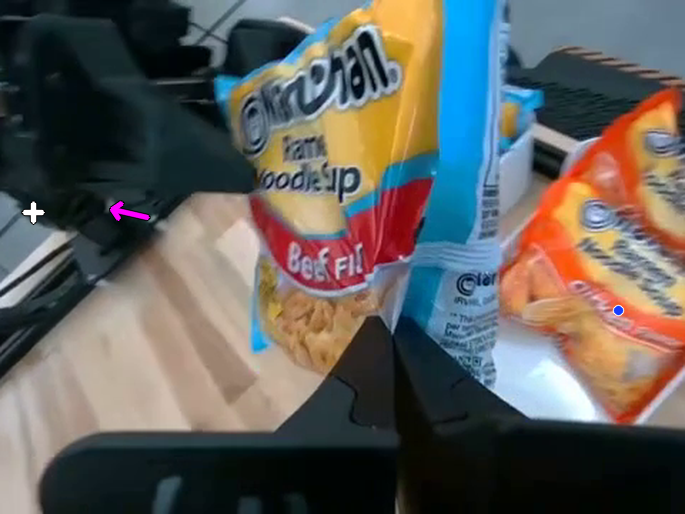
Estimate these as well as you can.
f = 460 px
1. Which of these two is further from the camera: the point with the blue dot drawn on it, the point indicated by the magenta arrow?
It's the point indicated by the magenta arrow.
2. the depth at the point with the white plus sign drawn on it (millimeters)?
I'd say 521 millimetres.
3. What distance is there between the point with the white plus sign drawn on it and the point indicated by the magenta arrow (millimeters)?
Best guess: 93 millimetres.
